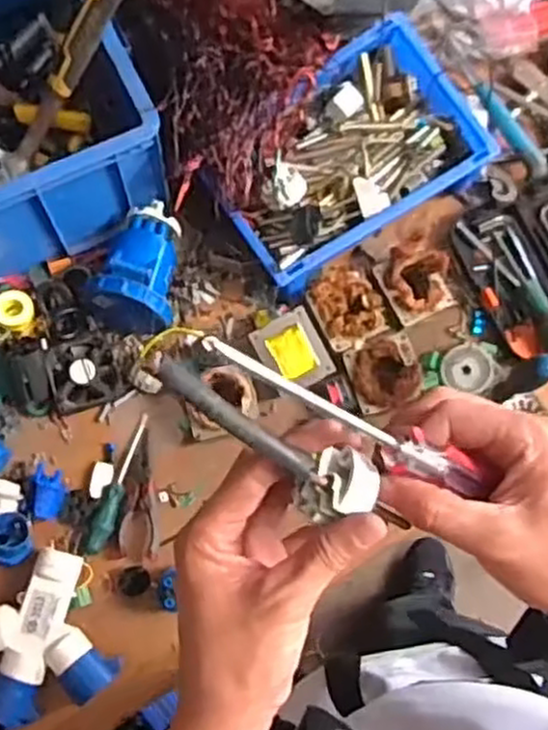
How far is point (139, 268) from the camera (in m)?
0.83
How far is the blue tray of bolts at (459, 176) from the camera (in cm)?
90.9
